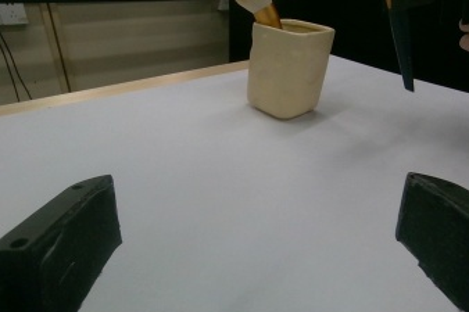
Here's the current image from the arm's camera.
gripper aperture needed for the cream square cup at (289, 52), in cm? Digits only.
9.5
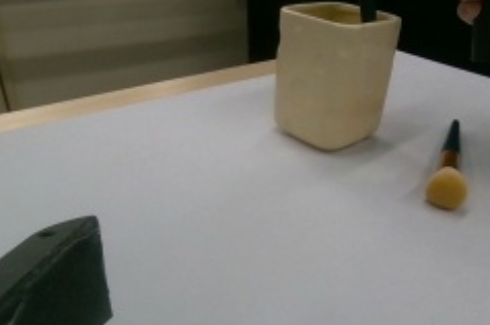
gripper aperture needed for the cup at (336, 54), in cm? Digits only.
9.5
